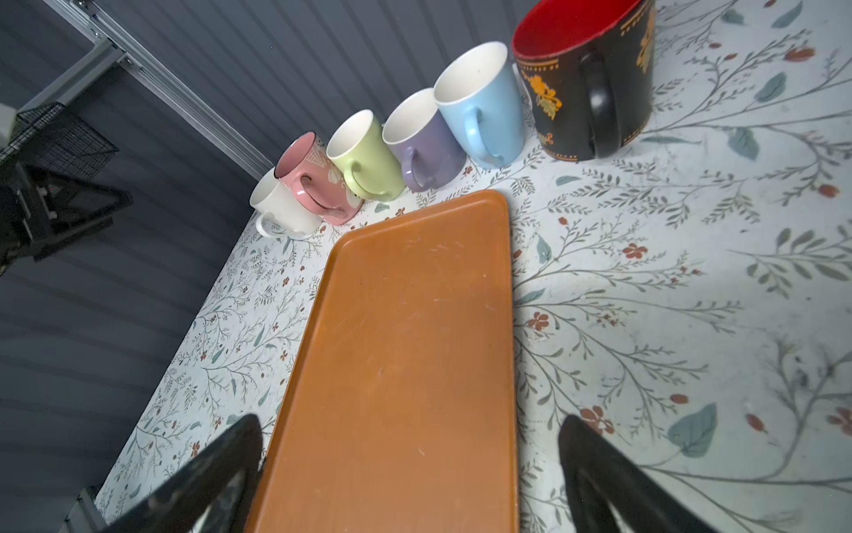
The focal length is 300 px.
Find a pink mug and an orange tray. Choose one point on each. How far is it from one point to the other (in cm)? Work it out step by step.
Pink mug: pixel (306, 171), depth ~ 41.6 cm
Orange tray: pixel (395, 450), depth ~ 26.1 cm
Gap in the image plane ~ 30.2 cm
Depth gap = 41.6 - 26.1 = 15.5 cm
Total distance = sqrt(gap in the image plane**2 + depth gap**2) = sqrt(30.2**2 + 15.5**2) = 33.9 cm
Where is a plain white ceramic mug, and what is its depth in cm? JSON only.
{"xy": [273, 200], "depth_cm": 46.9}
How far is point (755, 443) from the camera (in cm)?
16.0
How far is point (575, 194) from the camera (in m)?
0.29
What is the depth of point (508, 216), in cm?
30.5
